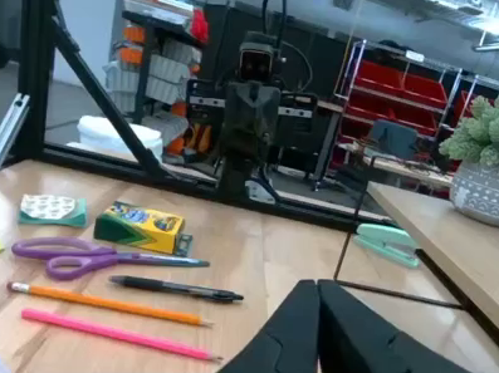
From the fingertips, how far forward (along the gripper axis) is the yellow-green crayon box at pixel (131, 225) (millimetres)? 365 millimetres
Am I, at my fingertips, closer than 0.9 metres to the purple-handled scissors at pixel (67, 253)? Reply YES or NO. YES
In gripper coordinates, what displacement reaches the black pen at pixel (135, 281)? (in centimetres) left 15.5 centimetres; down 14.6 centimetres; forward 27.4 centimetres
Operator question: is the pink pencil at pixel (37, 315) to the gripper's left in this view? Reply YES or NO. YES
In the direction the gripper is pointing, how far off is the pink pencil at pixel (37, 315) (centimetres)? 19.3 centimetres
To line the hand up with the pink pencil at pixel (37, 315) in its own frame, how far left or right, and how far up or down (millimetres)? left 210 millimetres; down 134 millimetres
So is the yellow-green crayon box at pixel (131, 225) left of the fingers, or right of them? left
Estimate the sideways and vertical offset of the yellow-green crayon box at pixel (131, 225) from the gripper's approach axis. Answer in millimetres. left 186 millimetres; down 118 millimetres
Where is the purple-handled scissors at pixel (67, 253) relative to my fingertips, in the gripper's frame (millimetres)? left 230 millimetres; down 122 millimetres; forward 293 millimetres
